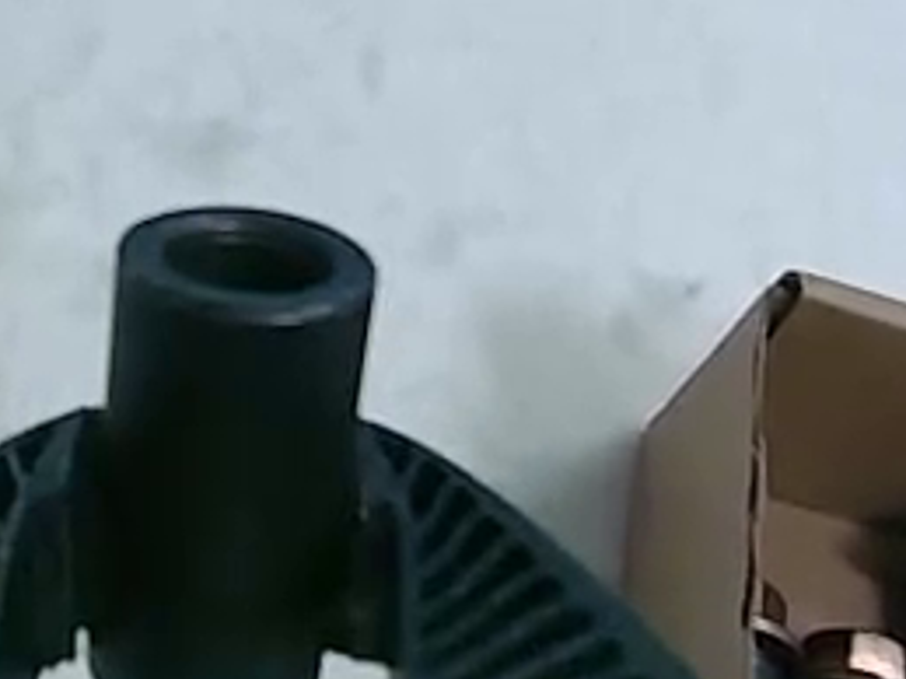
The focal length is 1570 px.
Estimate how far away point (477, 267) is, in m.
0.27
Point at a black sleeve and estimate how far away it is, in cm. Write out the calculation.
Location: (232, 463)
Edges: (93, 455), (360, 489)
Apparent size = √((360 − 93)² + (489 − 455)²) = 269 px
Real size ≈ 2.2 cm
Distance = focal length × real size ÷ apparent size = 1570 × 2.2 ÷ 269 = 12.8 cm
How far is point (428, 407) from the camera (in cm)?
25.3
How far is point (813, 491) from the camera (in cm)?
25.1
